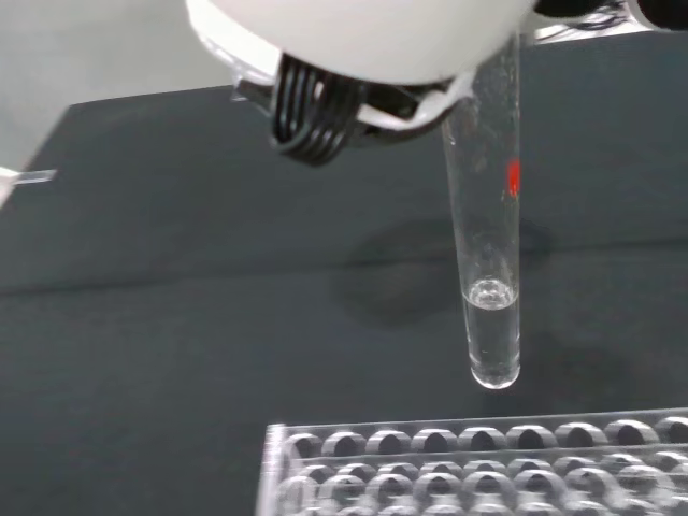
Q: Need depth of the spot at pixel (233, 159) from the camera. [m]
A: 0.682 metres
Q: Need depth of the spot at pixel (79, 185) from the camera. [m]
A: 0.698 metres
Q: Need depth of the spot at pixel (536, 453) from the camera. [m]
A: 0.365 metres
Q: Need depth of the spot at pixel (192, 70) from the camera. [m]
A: 1.058 metres
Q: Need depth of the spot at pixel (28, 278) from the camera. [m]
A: 0.601 metres
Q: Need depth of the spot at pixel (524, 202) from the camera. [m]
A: 0.558 metres
